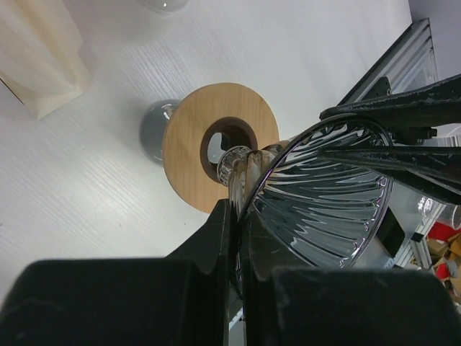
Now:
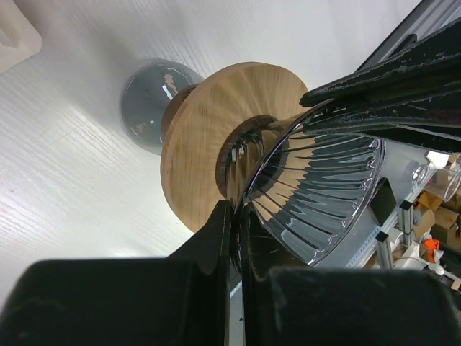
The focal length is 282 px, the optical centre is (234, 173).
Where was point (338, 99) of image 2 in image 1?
moved
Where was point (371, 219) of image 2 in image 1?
[381, 251]
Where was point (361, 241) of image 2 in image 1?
hidden
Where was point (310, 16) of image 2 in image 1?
[286, 65]
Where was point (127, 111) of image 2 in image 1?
[145, 134]
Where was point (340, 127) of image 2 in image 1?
moved
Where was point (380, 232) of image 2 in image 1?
[395, 265]
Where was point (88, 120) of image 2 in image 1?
[116, 140]
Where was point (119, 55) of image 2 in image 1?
[140, 94]
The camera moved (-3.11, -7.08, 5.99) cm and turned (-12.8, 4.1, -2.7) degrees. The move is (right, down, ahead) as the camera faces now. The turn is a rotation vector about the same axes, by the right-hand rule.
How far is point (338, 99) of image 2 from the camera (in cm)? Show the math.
Match in image 1: it moved, so can't triangulate
Depth ≈ 12.3 cm
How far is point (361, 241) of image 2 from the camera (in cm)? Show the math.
Match in image 1: hidden, so can't triangulate
Depth ≈ 75.0 cm
